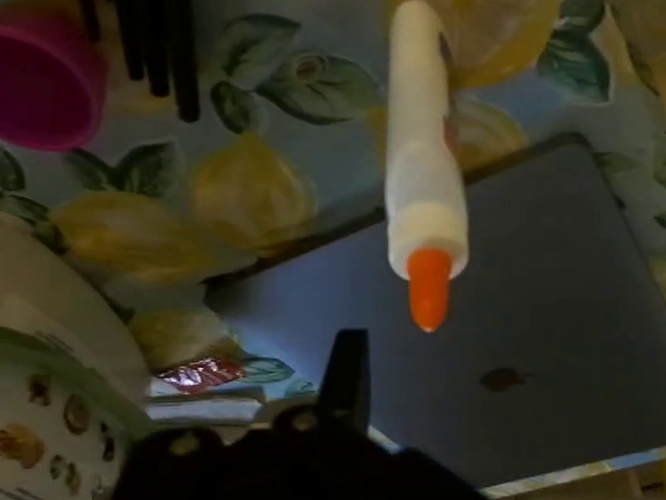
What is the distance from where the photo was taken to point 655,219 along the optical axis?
14.30 inches

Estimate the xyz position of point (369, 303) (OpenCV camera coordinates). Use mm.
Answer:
(24, 34, 429)

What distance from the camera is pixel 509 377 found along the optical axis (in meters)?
0.49

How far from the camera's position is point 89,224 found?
406 millimetres

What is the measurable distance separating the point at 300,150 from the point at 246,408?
285 mm

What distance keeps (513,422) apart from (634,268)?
8.35 inches

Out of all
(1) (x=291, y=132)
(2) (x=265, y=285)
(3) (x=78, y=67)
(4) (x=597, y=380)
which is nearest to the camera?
(3) (x=78, y=67)

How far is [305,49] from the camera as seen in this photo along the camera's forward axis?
30.4 cm

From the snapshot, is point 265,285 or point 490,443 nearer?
point 265,285

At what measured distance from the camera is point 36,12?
0.30 metres

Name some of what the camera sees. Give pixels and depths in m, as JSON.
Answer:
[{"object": "bottle", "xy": [417, 140], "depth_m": 0.232}]

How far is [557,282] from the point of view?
15.71 inches

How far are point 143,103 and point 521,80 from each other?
0.584 ft

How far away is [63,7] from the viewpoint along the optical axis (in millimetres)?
303

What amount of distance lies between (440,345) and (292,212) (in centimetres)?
15.1

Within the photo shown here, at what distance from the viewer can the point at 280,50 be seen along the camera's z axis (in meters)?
0.31

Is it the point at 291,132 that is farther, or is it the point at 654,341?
the point at 654,341

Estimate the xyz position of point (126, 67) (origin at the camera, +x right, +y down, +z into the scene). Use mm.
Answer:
(-91, -82, 322)
